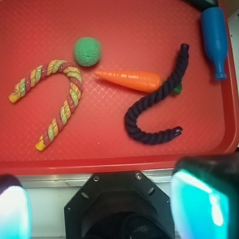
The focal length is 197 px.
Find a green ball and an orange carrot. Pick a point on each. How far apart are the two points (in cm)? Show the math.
Green ball: at (87, 52), depth: about 26.8 cm
Orange carrot: at (131, 78), depth: about 26.9 cm
Difference across the image: about 7.1 cm
Depth difference = 26.9 - 26.8 = 0.1 cm
Straight-line distance = sqrt(difference across the image^2 + depth difference^2) = sqrt(7.1^2 + 0.1^2) = 7.1 cm
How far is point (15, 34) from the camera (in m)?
0.29
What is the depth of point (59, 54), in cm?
28.8
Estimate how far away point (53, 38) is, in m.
0.29
